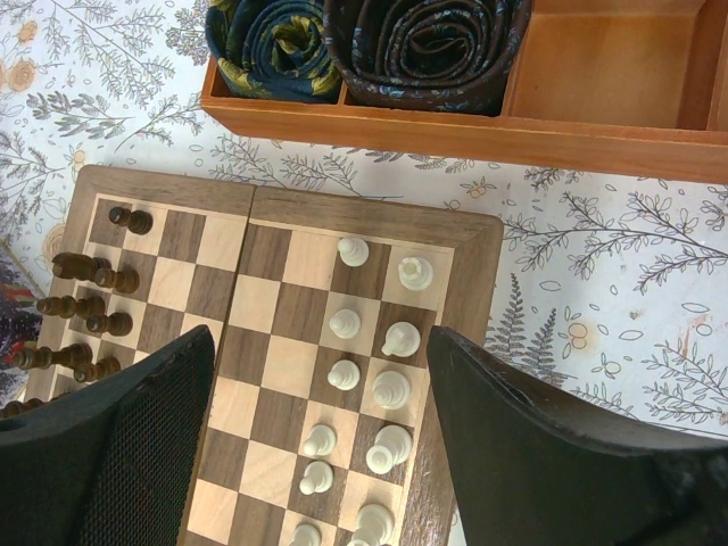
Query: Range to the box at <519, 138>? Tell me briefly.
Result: 24.8 centimeters.
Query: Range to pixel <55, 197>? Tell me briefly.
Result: 36.4 centimeters.
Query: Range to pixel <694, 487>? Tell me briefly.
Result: 4.9 centimeters.
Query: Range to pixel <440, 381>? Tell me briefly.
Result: 13.6 centimeters.
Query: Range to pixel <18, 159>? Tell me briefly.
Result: 37.9 centimeters.
